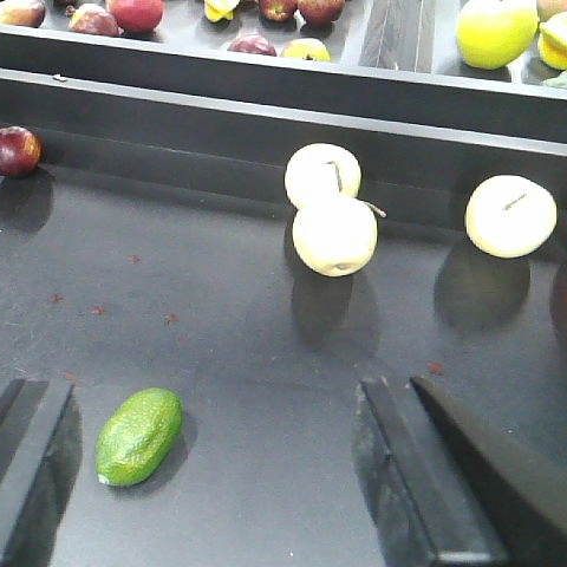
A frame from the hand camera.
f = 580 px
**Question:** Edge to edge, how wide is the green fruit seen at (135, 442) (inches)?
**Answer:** Approx. 2.0 inches.

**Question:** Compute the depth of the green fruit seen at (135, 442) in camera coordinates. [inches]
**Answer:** Approx. 17.3 inches.

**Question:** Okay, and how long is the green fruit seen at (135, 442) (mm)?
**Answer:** Approx. 82 millimeters.

